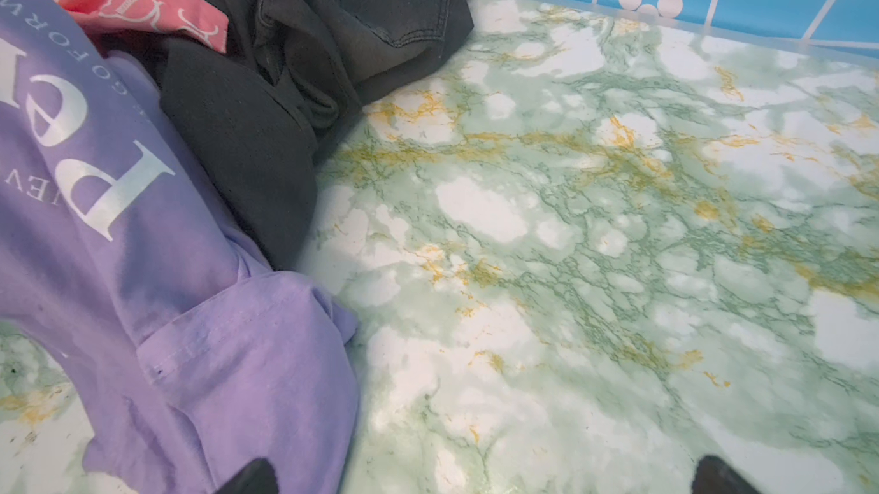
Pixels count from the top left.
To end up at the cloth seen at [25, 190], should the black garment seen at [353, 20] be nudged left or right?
left
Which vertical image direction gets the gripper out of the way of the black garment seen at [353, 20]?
down
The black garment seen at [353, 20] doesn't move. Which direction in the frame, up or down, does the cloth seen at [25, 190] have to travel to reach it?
up
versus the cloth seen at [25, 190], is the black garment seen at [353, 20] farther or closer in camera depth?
farther
